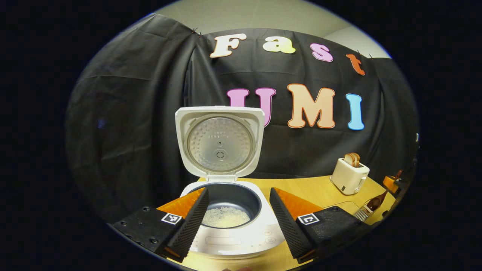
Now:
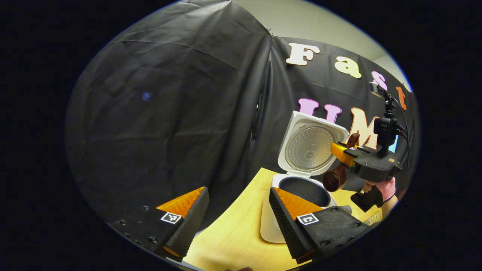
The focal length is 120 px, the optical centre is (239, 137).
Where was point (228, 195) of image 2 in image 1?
hidden
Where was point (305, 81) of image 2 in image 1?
[230, 71]
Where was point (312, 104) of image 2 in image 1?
[242, 92]
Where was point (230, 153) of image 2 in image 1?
[167, 166]
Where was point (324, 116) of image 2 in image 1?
[257, 102]
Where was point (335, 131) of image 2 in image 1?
[242, 116]
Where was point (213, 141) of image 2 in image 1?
[139, 158]
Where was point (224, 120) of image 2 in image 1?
[144, 134]
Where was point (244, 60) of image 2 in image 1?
[157, 68]
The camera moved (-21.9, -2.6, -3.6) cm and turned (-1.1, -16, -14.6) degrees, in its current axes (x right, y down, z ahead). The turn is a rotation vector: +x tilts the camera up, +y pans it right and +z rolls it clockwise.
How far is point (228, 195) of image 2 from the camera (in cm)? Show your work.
Match in image 1: hidden, so can't triangulate
Depth ≈ 84.0 cm
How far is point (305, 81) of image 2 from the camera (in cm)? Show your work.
Match in image 1: (230, 71)
Lens distortion: too large to triangulate
Depth ≈ 67.0 cm
